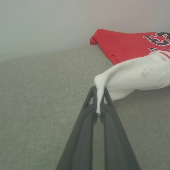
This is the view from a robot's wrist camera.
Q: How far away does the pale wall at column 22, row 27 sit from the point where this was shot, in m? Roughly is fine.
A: It's about 0.43 m away.
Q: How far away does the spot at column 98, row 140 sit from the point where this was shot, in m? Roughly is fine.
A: It's about 0.15 m away.
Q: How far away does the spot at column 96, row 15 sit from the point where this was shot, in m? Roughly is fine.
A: It's about 0.41 m away.
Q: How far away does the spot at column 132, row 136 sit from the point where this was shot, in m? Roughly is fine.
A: It's about 0.14 m away.
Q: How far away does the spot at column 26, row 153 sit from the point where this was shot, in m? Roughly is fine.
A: It's about 0.16 m away.
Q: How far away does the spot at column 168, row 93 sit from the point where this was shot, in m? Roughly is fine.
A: It's about 0.17 m away.
